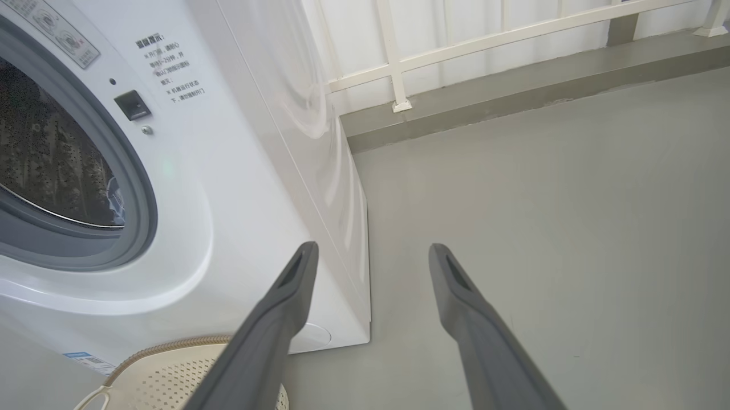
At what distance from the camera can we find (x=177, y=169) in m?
0.262

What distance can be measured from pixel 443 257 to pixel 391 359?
0.407m

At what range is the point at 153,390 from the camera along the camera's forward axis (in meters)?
0.440

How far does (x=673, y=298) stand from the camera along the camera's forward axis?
372 millimetres

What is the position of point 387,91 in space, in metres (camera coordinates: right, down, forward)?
(0.074, -0.423, 1.021)

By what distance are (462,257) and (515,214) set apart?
0.158 m

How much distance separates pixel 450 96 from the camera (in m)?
1.003

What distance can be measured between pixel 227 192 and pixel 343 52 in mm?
835

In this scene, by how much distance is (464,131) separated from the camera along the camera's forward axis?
0.935 meters

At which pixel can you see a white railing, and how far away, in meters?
(387, 39), 0.879 meters

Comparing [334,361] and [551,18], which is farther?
[551,18]

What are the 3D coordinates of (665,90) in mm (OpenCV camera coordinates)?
(892, -350, 784)

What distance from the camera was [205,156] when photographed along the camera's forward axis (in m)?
0.237

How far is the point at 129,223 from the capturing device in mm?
303

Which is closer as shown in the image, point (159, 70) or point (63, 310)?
point (159, 70)

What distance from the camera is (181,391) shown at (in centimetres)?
46.5

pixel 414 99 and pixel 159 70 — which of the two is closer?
pixel 159 70

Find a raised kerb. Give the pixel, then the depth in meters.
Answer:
(513, 90), 0.900 meters

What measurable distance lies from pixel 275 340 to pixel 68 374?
94.4 cm
